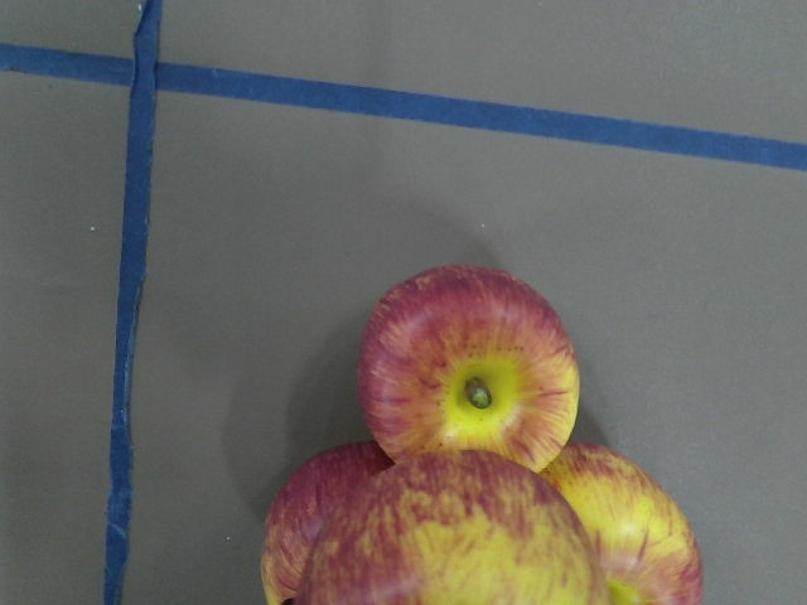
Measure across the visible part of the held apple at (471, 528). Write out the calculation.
Physical span ≈ 5.9 cm
Edges: (328, 528), (583, 528)
Span in the image = 583 - 328 = 255 px
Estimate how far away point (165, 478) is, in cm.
23.6
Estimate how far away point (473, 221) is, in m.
0.221
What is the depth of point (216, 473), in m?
0.236
